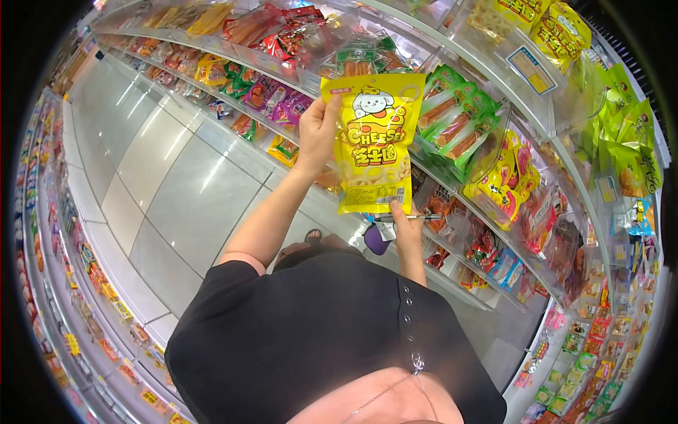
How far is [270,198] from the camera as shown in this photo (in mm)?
317

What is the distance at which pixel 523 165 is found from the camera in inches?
17.51

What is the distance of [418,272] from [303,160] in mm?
301

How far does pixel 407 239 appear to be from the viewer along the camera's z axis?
1.297 ft

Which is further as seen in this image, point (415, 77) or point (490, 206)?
point (490, 206)

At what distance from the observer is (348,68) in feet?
1.457

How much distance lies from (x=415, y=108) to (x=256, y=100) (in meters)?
0.642

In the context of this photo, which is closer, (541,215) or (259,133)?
(541,215)

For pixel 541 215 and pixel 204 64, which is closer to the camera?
pixel 541 215

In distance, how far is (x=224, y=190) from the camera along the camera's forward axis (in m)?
1.331

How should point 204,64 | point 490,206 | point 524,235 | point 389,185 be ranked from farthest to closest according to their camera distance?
point 204,64 > point 524,235 > point 490,206 > point 389,185

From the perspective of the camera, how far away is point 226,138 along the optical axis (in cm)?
128.1

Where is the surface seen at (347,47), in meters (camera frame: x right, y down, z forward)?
(0.005, -0.449, 0.449)

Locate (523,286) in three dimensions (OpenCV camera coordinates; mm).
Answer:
(916, 359, 793)

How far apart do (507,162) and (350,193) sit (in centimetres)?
44.0

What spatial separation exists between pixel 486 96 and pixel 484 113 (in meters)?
0.052

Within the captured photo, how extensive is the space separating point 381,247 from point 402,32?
2.406 feet

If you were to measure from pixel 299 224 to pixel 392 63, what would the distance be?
1.044 meters

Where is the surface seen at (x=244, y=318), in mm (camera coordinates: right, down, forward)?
(-82, 82, 148)

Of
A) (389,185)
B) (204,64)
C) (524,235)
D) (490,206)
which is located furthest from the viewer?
(204,64)

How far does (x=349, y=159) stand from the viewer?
33.2 cm

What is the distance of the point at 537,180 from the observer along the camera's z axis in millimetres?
468

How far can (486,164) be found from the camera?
459mm
